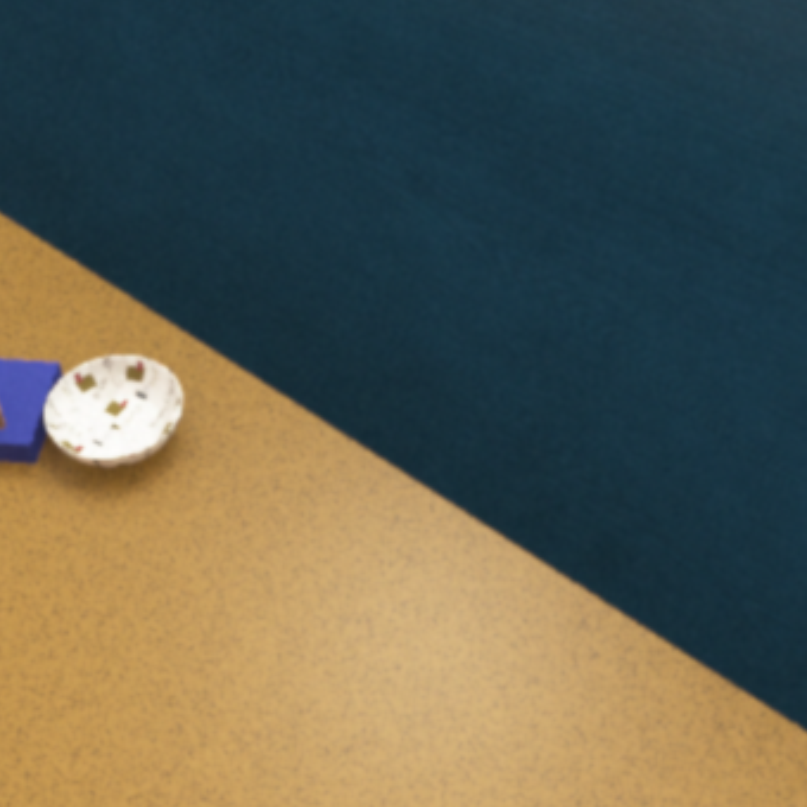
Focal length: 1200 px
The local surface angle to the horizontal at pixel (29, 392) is 0 deg.
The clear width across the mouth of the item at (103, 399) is 10.4 centimetres.
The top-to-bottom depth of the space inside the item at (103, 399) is 2.7 centimetres.
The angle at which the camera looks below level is 48 deg.
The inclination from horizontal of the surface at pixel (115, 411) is 1 deg.
